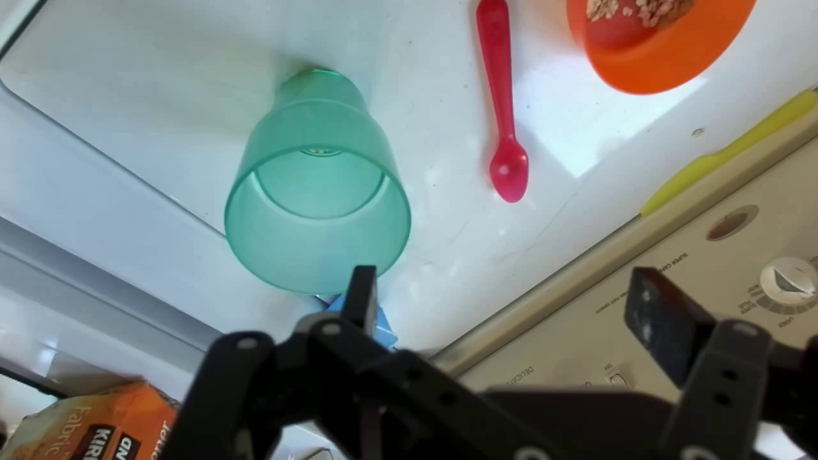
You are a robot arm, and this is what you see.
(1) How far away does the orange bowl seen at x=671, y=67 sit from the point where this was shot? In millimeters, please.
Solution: about 325 millimeters
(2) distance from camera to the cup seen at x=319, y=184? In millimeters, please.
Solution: about 296 millimeters
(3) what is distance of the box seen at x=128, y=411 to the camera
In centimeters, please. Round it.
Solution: about 43 centimeters
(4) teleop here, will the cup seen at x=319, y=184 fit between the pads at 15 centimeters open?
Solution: yes
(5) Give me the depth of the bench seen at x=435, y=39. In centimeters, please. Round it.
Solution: about 32 centimeters
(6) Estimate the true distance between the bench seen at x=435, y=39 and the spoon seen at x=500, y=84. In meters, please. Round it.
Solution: about 0.06 meters
